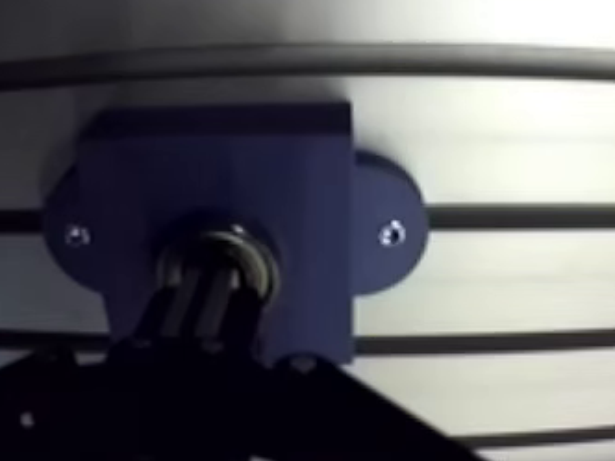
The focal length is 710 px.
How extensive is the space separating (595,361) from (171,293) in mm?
162

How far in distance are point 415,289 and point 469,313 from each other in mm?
21

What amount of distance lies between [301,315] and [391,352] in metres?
0.054

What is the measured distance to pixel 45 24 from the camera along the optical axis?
191 millimetres

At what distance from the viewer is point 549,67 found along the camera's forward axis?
197 millimetres

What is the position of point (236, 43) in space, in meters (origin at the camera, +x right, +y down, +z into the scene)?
(-0.020, -0.052, 0.192)

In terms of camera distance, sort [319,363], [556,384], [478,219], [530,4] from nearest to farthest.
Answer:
[319,363], [530,4], [478,219], [556,384]

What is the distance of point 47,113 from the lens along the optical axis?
0.671 feet

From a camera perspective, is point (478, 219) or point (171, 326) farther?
point (478, 219)

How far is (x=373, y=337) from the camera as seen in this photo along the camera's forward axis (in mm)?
247

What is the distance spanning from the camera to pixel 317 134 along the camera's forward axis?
18.1cm

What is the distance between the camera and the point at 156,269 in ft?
0.627

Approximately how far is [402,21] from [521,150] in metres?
0.053

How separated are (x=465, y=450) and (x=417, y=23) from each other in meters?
0.122

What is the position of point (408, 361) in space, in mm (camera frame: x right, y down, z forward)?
(35, 46, 245)

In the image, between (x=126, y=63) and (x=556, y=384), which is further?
(x=556, y=384)

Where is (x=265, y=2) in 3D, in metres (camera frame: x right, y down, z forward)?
(-0.012, -0.062, 0.187)

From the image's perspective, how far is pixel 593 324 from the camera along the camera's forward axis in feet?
0.770

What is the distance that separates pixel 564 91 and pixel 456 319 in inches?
3.34

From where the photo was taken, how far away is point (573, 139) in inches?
7.94

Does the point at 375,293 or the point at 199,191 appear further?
the point at 375,293

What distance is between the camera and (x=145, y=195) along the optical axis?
18.9 cm

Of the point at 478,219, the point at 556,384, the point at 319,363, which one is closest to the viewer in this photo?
the point at 319,363
